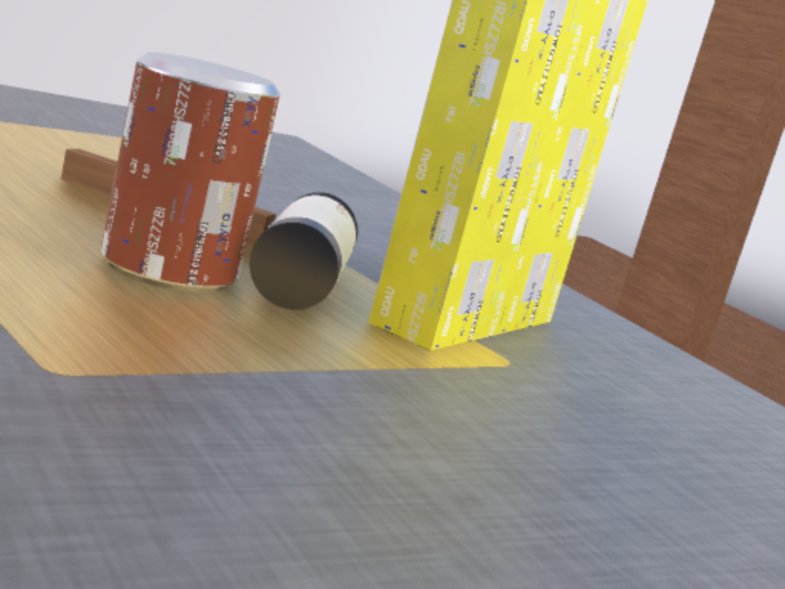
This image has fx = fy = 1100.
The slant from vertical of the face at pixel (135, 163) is 0°.
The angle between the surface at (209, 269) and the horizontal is 90°.
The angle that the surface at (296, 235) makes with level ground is 90°.
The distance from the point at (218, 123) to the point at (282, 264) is 3.2 inches.
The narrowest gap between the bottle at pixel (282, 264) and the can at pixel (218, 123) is 0.2 inches.
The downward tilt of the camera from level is 15°.
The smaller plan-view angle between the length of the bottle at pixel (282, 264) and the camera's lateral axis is 86°.
